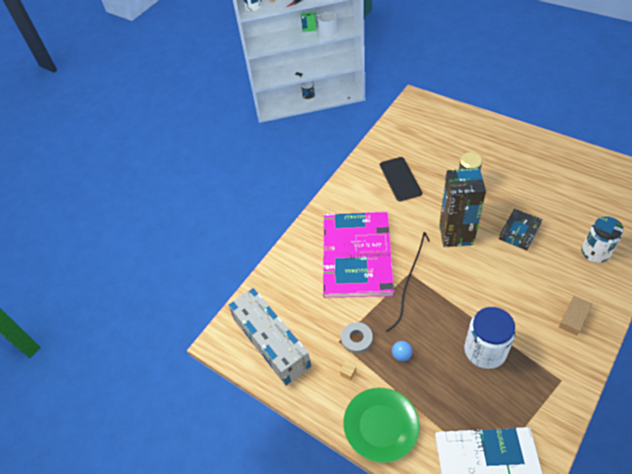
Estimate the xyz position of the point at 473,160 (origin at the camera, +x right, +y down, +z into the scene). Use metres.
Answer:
(0.384, -0.187, 1.431)

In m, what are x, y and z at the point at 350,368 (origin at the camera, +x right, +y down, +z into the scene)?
(0.073, 0.283, 1.245)

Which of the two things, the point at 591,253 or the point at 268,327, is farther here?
the point at 591,253

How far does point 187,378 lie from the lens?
2264mm

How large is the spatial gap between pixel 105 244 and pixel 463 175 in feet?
6.357

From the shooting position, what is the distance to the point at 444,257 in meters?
1.428

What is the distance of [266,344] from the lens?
1.239m

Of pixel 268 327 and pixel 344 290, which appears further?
pixel 344 290

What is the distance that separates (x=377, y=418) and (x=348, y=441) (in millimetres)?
82

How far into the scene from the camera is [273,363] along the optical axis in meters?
1.231

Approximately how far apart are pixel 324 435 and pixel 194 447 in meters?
1.083

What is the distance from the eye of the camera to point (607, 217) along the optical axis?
4.368 ft

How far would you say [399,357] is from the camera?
124.8 cm

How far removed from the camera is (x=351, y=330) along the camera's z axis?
1.306m

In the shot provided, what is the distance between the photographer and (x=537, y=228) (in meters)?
1.421

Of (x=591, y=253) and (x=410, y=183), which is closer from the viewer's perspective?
(x=591, y=253)

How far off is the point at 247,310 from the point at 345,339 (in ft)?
0.748
